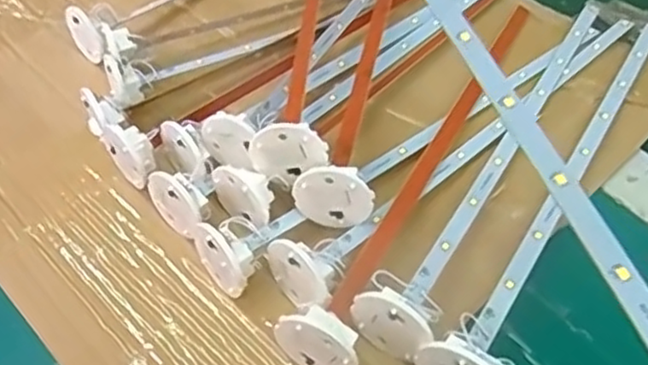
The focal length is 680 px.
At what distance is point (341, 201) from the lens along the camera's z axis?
1.064 feet

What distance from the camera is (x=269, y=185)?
350 mm

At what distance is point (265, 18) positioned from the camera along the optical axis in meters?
0.464

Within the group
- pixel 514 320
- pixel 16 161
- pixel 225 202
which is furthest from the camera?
pixel 16 161

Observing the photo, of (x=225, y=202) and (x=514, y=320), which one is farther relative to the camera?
(x=225, y=202)

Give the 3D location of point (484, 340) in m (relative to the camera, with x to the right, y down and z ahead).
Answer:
(0.068, 0.067, 0.288)

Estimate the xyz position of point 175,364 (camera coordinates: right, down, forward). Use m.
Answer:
(-0.068, 0.083, 0.308)

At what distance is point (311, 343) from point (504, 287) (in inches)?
3.64

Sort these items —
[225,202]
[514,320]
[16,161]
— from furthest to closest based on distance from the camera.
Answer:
[16,161] → [225,202] → [514,320]

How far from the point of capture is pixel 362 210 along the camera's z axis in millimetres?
325

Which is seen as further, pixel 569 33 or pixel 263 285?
pixel 569 33

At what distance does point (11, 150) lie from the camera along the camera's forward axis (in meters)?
0.407

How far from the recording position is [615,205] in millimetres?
354

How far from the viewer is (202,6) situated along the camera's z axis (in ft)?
1.618

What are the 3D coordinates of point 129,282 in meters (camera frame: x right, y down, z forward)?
(-0.097, 0.050, 0.335)

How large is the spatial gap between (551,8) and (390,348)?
0.291 metres

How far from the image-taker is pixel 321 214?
0.334 metres

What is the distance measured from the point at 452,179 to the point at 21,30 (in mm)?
334

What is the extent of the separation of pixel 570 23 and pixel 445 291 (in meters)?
0.229

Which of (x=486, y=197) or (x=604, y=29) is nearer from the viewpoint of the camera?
(x=486, y=197)

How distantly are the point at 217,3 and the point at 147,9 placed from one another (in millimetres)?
51

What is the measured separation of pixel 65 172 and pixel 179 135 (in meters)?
0.088

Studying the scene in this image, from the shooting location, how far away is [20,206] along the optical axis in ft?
1.263
